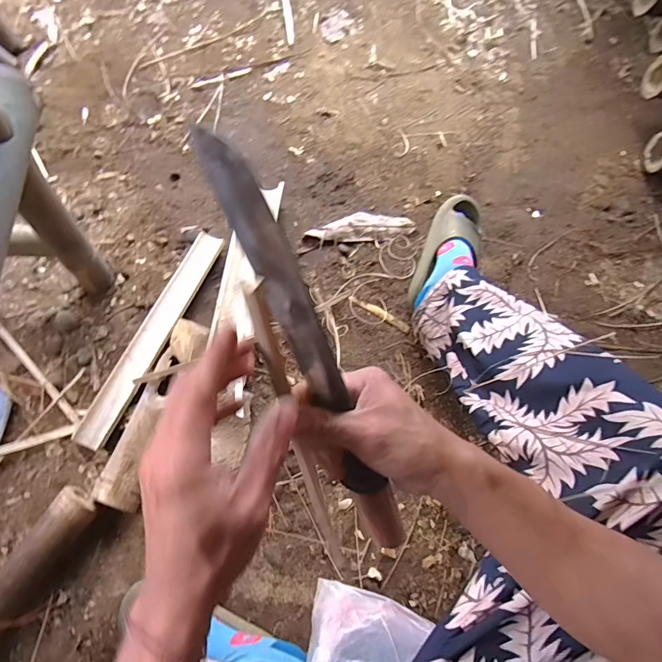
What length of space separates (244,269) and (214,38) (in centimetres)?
65.6

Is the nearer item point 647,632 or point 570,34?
point 647,632

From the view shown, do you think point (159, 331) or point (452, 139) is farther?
point (452, 139)

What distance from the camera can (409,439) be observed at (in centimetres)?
28.2

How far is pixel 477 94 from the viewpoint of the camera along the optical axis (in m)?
1.075

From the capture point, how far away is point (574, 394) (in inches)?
21.21

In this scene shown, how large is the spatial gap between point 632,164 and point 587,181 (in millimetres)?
109

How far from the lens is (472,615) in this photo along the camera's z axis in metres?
0.408

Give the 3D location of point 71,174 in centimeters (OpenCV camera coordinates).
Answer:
(-54.0, -31.9, 86.3)

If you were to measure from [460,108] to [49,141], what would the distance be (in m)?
0.902

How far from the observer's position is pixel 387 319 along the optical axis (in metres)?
0.824

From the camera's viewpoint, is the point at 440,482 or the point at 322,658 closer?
the point at 440,482

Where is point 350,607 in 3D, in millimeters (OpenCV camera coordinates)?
(22, 348, 520)

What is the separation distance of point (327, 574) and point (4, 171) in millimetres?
679

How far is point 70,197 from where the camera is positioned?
839 millimetres

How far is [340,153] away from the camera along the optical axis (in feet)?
3.183

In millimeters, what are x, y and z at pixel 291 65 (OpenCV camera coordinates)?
(-102, -621, 1058)

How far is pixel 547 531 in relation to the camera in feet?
0.962

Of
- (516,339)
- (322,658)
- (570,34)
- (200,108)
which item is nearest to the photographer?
(322,658)

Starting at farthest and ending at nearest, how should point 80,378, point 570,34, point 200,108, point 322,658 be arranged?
point 570,34 > point 200,108 > point 80,378 > point 322,658

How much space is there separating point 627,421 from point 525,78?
3.087 feet

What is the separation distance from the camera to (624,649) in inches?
11.84

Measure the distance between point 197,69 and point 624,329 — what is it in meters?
1.063
